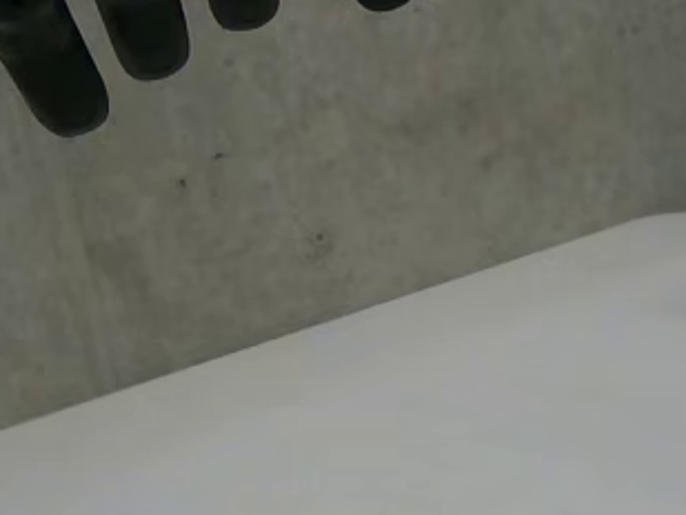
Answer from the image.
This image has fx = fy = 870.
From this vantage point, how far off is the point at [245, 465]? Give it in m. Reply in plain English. Along the camera's viewing axis, the point at [245, 465] is 0.51 m out.
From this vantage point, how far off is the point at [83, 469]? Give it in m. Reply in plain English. Along the camera's viewing axis, the point at [83, 469] is 0.56 m out.
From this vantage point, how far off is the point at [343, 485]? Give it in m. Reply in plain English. Along the camera's viewing axis, the point at [343, 485] is 0.45 m out.
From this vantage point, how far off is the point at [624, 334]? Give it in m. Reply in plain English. Along the camera's viewing axis, the point at [624, 334] is 0.59 m out.
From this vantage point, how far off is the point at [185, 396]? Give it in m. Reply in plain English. Along the camera's viewing axis, the point at [185, 396] is 0.66 m out.
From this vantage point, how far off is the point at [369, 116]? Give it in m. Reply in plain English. Along the camera's viewing axis, the point at [369, 116] is 0.81 m out.
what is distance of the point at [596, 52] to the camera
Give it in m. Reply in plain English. From the lens, the point at [596, 52] is about 0.94 m away.
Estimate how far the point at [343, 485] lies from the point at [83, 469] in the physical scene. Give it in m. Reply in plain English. The 3D distance between the point at [83, 469] and the point at [343, 485] comes to 0.20 m.
